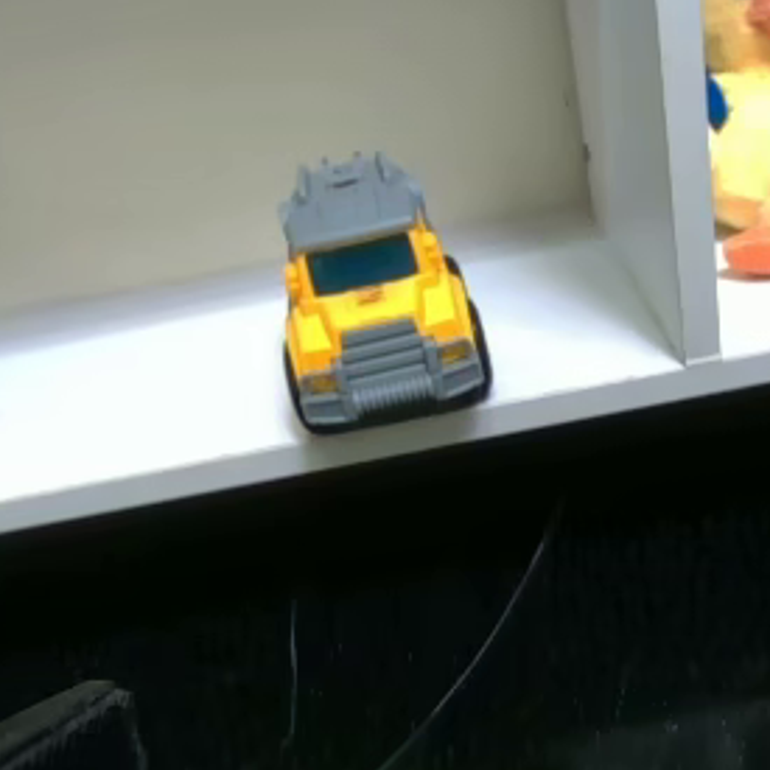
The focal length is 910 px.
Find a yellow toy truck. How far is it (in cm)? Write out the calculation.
Location: (385, 359)
Opposite edges: (289, 306), (459, 270)
Span in pixels = sqrt((459 - 289)^2 + (306 - 270)^2) = 174 px
True span ≈ 5.3 cm
Depth = focal length * true span / span in pixels = 910 * 5.3 / 174 = 27.7 cm
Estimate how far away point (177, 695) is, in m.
0.35
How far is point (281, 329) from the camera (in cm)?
38.3
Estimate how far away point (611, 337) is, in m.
0.33
